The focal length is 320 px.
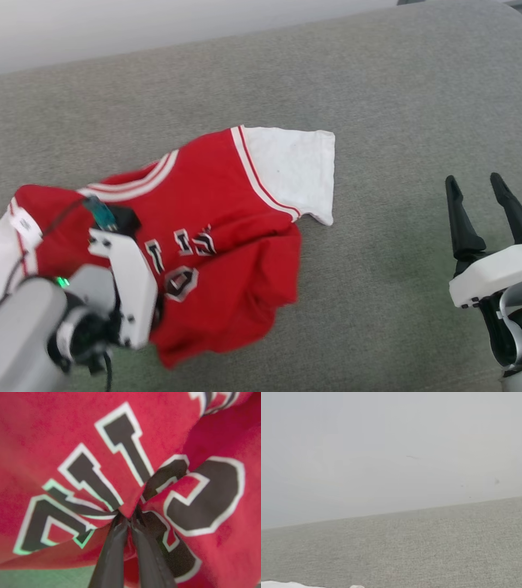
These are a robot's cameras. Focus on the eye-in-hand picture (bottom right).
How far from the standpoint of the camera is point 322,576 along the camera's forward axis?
331 millimetres

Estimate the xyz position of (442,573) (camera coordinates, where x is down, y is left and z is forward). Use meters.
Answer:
(0.077, -0.046, 0.298)

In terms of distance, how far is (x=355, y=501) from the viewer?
614 mm

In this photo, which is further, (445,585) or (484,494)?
(484,494)

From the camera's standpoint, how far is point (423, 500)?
608 mm

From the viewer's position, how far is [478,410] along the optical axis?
534mm

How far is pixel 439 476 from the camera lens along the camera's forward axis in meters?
0.587

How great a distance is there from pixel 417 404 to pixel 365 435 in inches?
3.74

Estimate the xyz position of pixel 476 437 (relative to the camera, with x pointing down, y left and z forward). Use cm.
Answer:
(-8.9, -14.2, 55.2)

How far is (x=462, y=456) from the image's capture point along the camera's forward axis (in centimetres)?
56.8

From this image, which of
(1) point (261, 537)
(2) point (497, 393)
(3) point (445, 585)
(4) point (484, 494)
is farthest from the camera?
(4) point (484, 494)

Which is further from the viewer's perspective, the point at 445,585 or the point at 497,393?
the point at 497,393

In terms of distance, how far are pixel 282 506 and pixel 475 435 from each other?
352 millimetres

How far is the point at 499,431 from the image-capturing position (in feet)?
1.790

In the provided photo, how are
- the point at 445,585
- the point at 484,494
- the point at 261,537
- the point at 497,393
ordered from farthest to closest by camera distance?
1. the point at 484,494
2. the point at 497,393
3. the point at 261,537
4. the point at 445,585

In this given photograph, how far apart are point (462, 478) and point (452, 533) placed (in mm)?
242

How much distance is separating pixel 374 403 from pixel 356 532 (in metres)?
0.227

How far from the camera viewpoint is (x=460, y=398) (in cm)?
52.8

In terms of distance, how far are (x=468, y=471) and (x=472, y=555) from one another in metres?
0.287

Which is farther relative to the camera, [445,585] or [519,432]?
[519,432]

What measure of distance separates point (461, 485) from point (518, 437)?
129mm

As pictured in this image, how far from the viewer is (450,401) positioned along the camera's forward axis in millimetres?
532

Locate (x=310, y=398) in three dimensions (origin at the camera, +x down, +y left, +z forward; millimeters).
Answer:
(-130, 113, 542)
